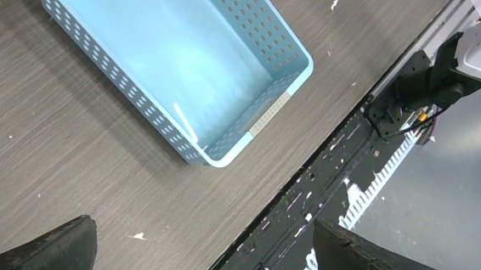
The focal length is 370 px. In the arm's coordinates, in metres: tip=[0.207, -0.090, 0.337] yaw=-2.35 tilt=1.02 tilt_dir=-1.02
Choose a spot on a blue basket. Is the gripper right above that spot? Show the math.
Blue basket: pixel (186, 36)
Going straight down, the gripper lands at: (108, 218)
Gap right in the picture ~ 0.096 m
Gap up in the picture ~ 0.250 m
Picture right, in the arm's axes = (cos(yaw), sin(yaw)) = (cos(-2.35), sin(-2.35)) = (-0.703, -0.711)
Picture up, in the arm's axes = (-sin(yaw), cos(yaw)) = (0.711, -0.703)
Move = gap right * picture right + gap up * picture up = 0.096 * (-0.703, -0.711) + 0.250 * (0.711, -0.703) = (0.110, -0.244) m
New position = tip + move = (0.207, -0.090) + (0.110, -0.244) = (0.317, -0.334) m
Distance to move = sqrt(0.110**2 + (-0.244)**2) = 0.268 m
Lined up (within 0.02 m)? 0.268 >= 0.02, so no
